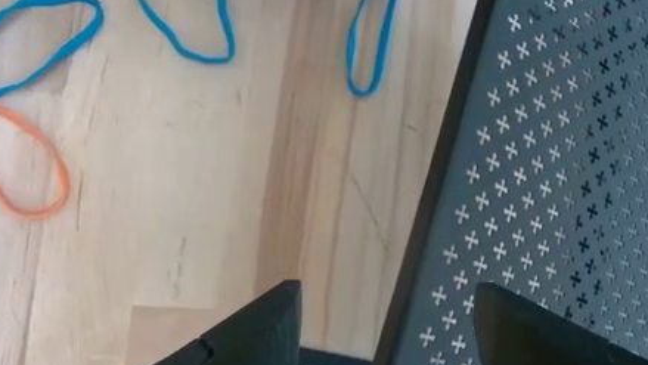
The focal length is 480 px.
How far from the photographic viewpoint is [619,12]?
21.5 centimetres

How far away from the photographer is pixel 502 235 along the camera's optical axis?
0.187m

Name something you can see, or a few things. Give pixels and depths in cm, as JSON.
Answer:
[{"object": "panel", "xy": [608, 170], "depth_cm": 21.2}]

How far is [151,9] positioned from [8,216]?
12.8cm

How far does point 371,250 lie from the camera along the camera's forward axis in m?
0.319

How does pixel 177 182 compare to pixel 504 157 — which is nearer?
pixel 504 157

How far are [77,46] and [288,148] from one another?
0.399ft

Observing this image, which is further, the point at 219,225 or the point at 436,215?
the point at 219,225

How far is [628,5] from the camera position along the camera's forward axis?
0.714 ft

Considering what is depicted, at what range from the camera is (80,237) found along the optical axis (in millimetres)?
252

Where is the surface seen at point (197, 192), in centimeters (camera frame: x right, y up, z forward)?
(-7.1, -0.6, 27.5)

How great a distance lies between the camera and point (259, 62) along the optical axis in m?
0.291

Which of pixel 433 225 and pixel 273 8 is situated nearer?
pixel 433 225

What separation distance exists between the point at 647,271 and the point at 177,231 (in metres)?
0.245

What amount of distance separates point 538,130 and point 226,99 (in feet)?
0.562

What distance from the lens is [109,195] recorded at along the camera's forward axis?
0.258 m

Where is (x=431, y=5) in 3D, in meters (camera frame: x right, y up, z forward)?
(0.076, 0.124, 0.340)

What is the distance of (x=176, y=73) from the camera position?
27.3 centimetres
